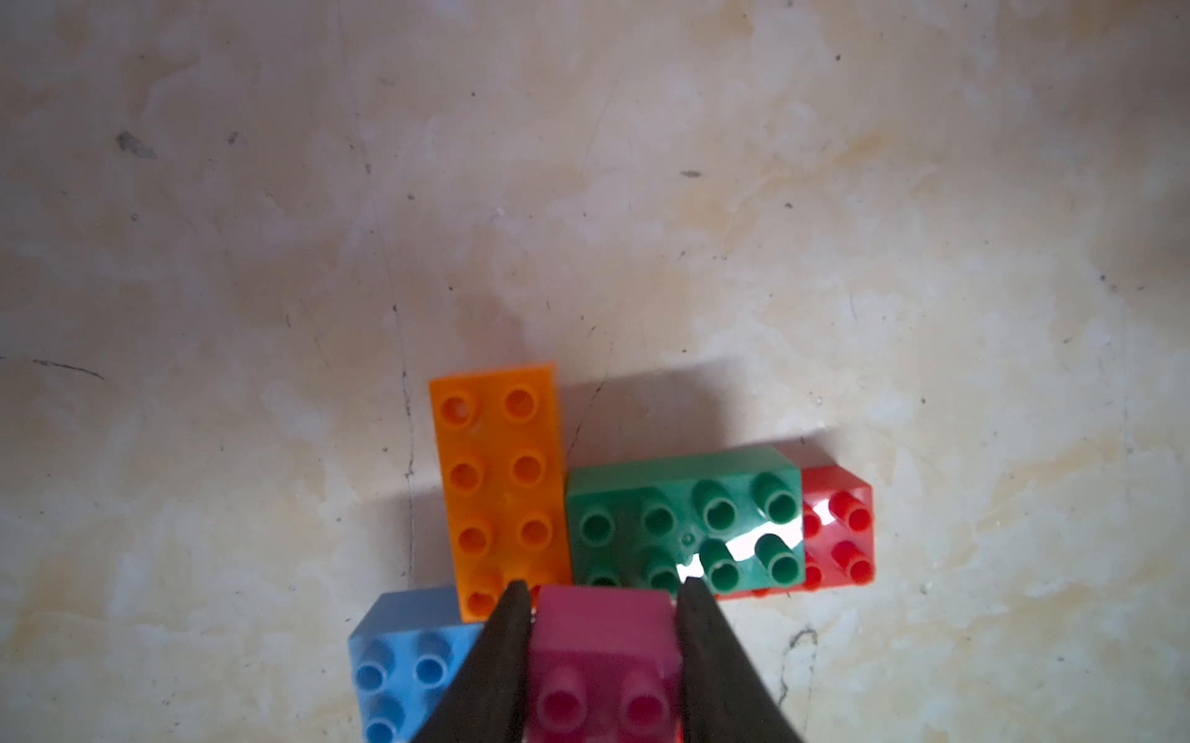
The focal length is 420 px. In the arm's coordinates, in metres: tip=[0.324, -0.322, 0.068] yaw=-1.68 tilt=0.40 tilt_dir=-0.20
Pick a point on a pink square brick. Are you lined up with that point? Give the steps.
Pink square brick: at (602, 650)
Going straight down, the gripper lands at: (599, 603)
Gap right in the image ≈ 0.000 m
Gap up in the image ≈ 0.004 m
Image right, in the arm's axes = (cos(yaw), sin(yaw)) = (cos(-1.68), sin(-1.68)) = (-0.109, -0.994)
Image up, in the arm's axes = (-sin(yaw), cos(yaw)) = (0.994, -0.109)
Move = gap right × image right + gap up × image up = 0.000 × (-0.109, -0.994) + 0.004 × (0.994, -0.109) = (0.004, 0.000) m
Goal = tip + move = (0.324, -0.322) + (0.004, 0.000) = (0.328, -0.322) m
Distance to move = √(0.004² + 0.000²) = 0.004 m
Lined up (within 0.02 m)? 0.004 < 0.02, so yes
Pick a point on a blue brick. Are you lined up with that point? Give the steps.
Blue brick: at (398, 668)
Going straight down, the gripper lands at: (599, 603)
Gap right in the image ≈ -0.055 m
Gap up in the image ≈ -0.029 m
Image right, in the arm's axes = (cos(yaw), sin(yaw)) = (cos(-1.68), sin(-1.68)) = (-0.109, -0.994)
Image up, in the arm's axes = (-sin(yaw), cos(yaw)) = (0.994, -0.109)
Move = gap right × image right + gap up × image up = -0.055 × (-0.109, -0.994) + (-0.029) × (0.994, -0.109) = (-0.023, 0.058) m
Goal = tip + move = (0.324, -0.322) + (-0.023, 0.058) = (0.301, -0.264) m
Distance to move = √((-0.023)² + 0.058²) = 0.062 m
Lined up (within 0.02 m)? 0.062 ≥ 0.02, so no
